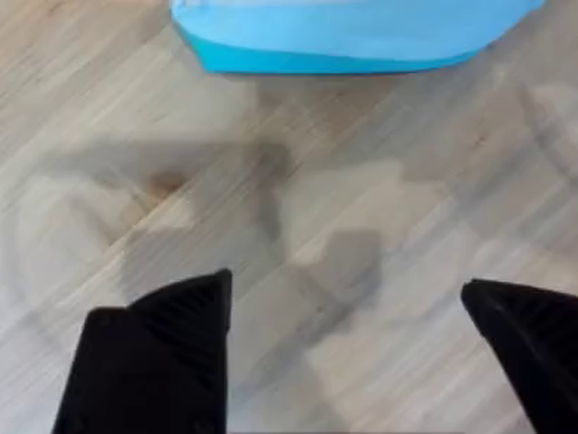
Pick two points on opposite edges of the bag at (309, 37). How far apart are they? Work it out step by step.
Real size ~ 21.7 cm
Endpoints: (183, 37), (499, 37)
Size in pixels = 499 - 183 = 316 px
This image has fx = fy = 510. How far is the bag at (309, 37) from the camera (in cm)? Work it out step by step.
Distance = focal length * real size / size in pixels = 510 * 21.7 / 316 = 35.0 cm
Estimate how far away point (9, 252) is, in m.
0.359
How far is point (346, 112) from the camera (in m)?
0.384
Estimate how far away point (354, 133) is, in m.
0.386
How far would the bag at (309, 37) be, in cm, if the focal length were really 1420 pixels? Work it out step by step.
Distance = focal length * real size / size in pixels = 1420 * 21.7 / 316 = 97.5 cm
